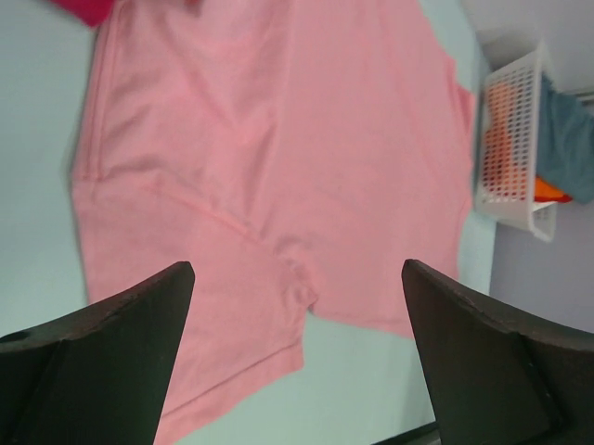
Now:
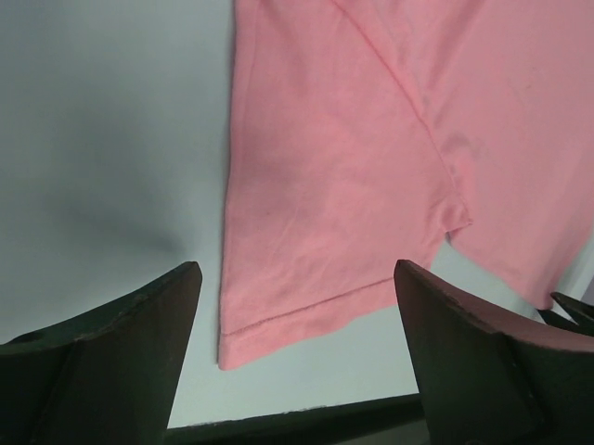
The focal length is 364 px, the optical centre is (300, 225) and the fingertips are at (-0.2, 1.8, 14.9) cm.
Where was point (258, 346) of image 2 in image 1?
out of view
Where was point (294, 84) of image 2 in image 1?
[131, 243]
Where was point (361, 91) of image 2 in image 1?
[188, 233]
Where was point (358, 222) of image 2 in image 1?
[218, 322]
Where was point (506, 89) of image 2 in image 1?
[318, 194]
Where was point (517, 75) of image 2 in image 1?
[324, 183]
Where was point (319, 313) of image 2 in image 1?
[203, 404]
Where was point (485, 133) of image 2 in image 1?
[311, 228]
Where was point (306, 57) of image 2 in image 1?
[136, 224]
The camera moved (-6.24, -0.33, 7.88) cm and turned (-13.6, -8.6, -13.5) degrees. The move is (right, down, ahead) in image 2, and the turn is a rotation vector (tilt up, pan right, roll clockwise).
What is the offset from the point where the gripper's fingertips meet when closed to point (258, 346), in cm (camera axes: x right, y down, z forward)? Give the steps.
Match in image 1: out of view, so can't triangulate
Estimated depth ~ 20.1 cm
Right of the camera = (x - centre x) * depth / focal length = (258 - 300) * 20.1 / 364 = -2.3 cm
Down from the camera = (y - centre y) * depth / focal length = (346 - 225) * 20.1 / 364 = 6.7 cm
From the fingertips = (right, down, depth) - fingertips = (-2.3, 6.7, 20.1) - (-0.2, 1.8, 14.9) = (-2.1, 4.9, 5.2) cm
Would the fingertips close on that exact spot? no
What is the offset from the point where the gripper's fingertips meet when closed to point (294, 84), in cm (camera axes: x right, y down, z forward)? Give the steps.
Match in image 1: (131, 243)
Lens distortion: small
Corrected for the turn = (131, 243) rotated by (13.6, 8.6, 13.5) degrees = (200, 125)
Shift in x = 200 - 294 = -94 px
Pixels from centre = 200 - 300 = -100 px
Depth = (focal length * move right - pixels from centre * move ahead) / shift = (364 * (-6.24) - (-100) * 7.88) / (-94) = (-2271.36 - (-788)) / (-94) = -1483.36 / (-94) = 15.8 cm
Right of the camera = (x - centre x) * depth / focal length = (294 - 300) * 15.8 / 364 = -0.3 cm
Down from the camera = (y - centre y) * depth / focal length = (84 - 225) * 15.8 / 364 = -6.1 cm
From the fingertips = (right, down, depth) - fingertips = (-0.3, -6.1, 15.8) - (-0.2, 1.8, 14.9) = (-0.1, -7.9, 0.9) cm
Would the fingertips close on that exact spot? no
